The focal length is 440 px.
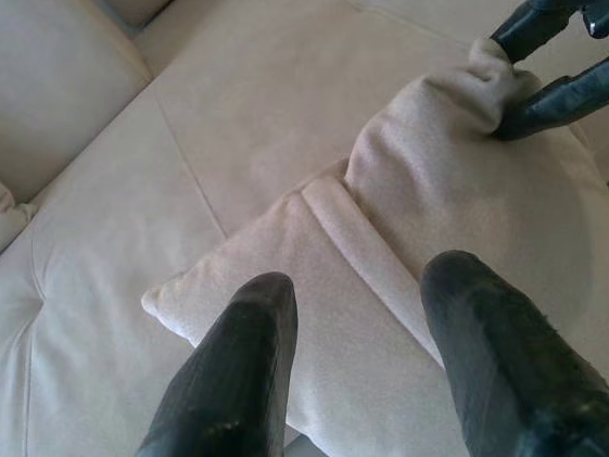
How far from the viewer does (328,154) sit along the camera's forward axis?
1.210ft

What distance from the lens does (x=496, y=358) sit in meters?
0.065

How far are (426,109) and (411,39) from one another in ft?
0.661

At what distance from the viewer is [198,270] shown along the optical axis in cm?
26.6

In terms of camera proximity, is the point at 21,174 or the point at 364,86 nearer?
the point at 364,86

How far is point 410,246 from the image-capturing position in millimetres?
224

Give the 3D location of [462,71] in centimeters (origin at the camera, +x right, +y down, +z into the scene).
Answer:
(8.6, -8.6, 23.4)

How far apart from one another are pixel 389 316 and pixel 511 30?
16.4 centimetres

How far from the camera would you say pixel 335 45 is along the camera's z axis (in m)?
0.455

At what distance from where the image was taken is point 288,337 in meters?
0.086

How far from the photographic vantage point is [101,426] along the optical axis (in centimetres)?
36.1

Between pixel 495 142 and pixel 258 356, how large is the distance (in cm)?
22.3

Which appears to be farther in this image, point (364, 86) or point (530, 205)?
point (364, 86)

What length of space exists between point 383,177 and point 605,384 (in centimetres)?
17.5

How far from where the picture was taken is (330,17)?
49.4 centimetres

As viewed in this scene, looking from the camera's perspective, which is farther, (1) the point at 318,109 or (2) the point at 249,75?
(2) the point at 249,75

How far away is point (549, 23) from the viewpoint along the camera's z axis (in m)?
0.212

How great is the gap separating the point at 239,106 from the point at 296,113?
9.9 centimetres

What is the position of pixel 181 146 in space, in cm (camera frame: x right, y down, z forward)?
(-14.6, -9.8, 52.1)

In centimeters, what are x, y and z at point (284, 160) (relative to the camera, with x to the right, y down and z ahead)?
(-1.8, -6.2, 39.7)

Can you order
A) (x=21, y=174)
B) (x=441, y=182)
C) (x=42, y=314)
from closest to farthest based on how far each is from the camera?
(x=441, y=182)
(x=42, y=314)
(x=21, y=174)

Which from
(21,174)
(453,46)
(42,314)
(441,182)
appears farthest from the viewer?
(21,174)
